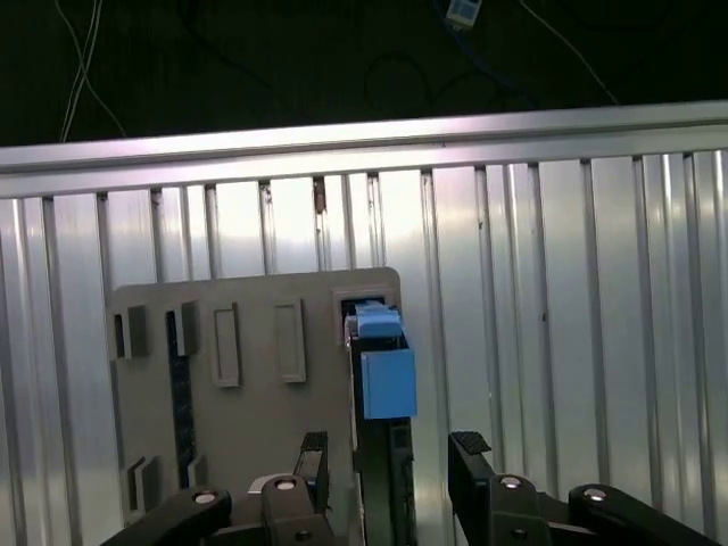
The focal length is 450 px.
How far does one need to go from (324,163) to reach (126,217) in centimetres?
15.1

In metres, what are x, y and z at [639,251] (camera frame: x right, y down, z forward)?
(0.208, -0.019, 0.335)

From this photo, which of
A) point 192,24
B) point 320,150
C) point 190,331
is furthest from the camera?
point 192,24

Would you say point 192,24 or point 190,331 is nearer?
point 190,331

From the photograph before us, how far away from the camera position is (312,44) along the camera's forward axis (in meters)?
1.156

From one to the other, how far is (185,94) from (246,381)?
1064 millimetres

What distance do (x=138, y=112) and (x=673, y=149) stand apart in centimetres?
120.3

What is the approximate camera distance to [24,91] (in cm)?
115.5

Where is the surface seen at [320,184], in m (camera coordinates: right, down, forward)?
(-0.030, -0.069, 0.335)

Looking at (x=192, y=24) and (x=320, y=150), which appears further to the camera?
(x=192, y=24)

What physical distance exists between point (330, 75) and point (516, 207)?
38.15 inches

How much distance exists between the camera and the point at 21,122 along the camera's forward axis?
1155mm

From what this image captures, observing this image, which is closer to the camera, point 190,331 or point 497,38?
point 190,331

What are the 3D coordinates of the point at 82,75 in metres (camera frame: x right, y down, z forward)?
(-0.721, -0.524, 1.156)

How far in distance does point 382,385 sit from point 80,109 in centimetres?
131.7

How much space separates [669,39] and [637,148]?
1160mm

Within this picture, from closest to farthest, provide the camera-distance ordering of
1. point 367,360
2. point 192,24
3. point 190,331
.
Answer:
point 367,360 → point 190,331 → point 192,24

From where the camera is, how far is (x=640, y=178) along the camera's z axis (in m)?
0.336

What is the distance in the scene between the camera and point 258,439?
1.063 feet

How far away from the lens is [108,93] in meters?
1.156

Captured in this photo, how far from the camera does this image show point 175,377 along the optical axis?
0.993ft

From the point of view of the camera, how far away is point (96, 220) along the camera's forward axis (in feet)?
1.078

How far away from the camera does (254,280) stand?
1.058 feet
